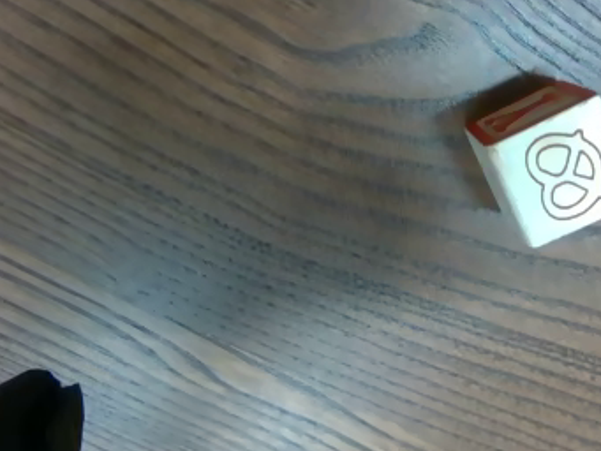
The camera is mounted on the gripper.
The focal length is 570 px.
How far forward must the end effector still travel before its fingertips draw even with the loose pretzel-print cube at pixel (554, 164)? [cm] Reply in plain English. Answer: The along-axis distance from the fingertips to the loose pretzel-print cube at pixel (554, 164) works out to 5.9 centimetres.
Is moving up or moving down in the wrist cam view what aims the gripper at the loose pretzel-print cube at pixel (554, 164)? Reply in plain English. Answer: In the gripper's camera frame, the direction toward the loose pretzel-print cube at pixel (554, 164) is up.
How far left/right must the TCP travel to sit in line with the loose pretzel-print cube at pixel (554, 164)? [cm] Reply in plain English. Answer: The side offset from the fingertips to the loose pretzel-print cube at pixel (554, 164) works out to 5.2 centimetres right.
